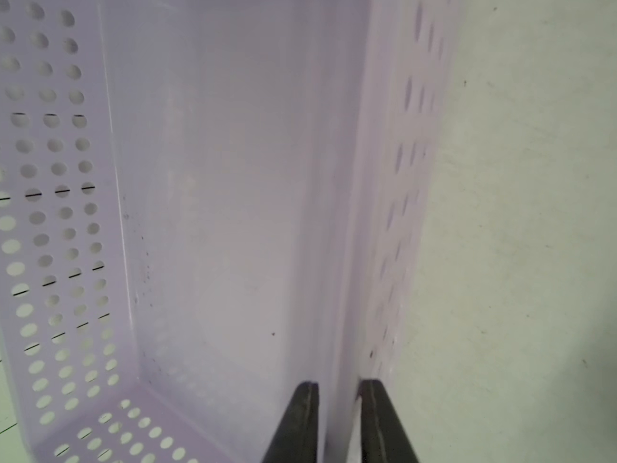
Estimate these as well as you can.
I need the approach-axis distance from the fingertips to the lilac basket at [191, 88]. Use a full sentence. The approach depth from the fingertips to the lilac basket at [191, 88] is about 0.132 m.
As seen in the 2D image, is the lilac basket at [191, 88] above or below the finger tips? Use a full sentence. The lilac basket at [191, 88] appears above the finger tips in the 2D image.
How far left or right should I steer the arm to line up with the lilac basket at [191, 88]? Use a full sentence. Lining my fingers up with the lilac basket at [191, 88] takes a sideways move of 0.087 m to the left.
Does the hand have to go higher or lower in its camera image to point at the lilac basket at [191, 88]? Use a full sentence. In the wrist camera image, pointing straight at the lilac basket at [191, 88] requires the gripper to move up.
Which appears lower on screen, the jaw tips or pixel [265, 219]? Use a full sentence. In the 2D image, the jaw tips appear lower than pixel [265, 219].
